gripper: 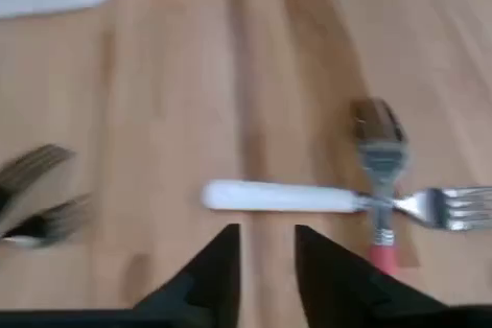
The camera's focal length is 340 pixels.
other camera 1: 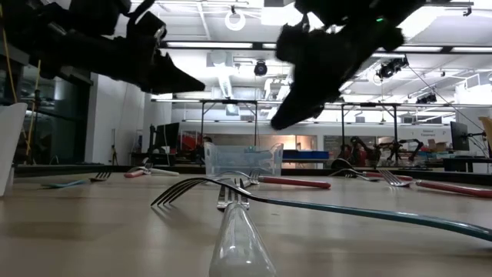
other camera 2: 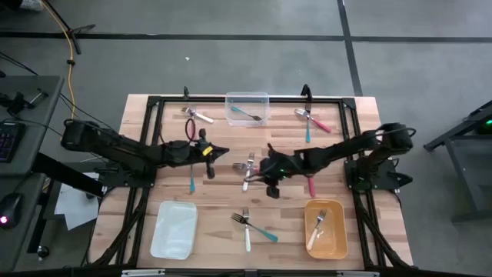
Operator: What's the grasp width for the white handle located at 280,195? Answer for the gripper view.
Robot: 0.6 inches
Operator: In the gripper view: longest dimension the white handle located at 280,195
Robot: 3.7 inches
